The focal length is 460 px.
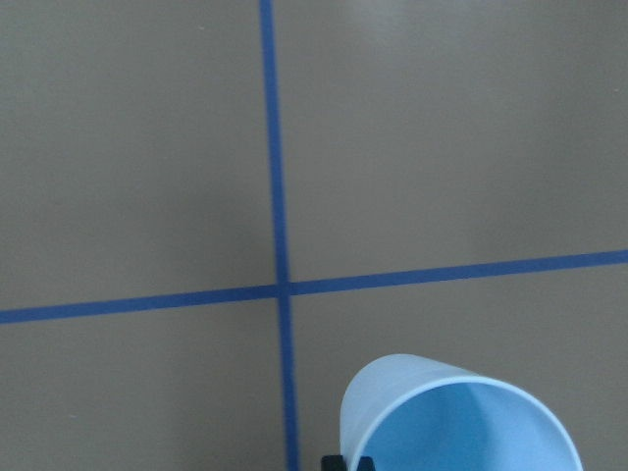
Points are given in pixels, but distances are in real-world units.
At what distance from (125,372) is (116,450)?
0.055 metres

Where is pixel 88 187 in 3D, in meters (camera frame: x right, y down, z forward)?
(-0.164, -0.036, 0.331)

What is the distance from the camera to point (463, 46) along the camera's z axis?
342 millimetres

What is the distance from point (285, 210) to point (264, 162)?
0.038 m

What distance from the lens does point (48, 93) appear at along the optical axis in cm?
33.4

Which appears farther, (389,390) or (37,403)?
(37,403)

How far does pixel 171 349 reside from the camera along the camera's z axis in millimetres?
325

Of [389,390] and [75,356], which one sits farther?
[75,356]

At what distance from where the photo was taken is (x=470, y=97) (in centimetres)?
34.0

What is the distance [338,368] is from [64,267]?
210 millimetres

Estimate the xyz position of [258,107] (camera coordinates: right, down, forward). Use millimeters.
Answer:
(-41, -96, 335)

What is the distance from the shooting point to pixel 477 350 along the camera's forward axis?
12.99 inches

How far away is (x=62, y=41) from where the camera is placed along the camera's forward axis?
1.102 feet

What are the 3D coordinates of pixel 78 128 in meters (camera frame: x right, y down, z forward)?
(-0.173, -0.080, 0.333)

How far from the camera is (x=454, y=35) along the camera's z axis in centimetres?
34.3

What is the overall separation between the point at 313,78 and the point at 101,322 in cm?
23.5

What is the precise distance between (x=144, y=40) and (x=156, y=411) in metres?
0.270

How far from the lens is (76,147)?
332mm

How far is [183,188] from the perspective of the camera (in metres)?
0.331

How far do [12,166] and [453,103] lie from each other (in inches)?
12.92

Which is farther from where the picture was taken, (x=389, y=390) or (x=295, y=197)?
(x=295, y=197)
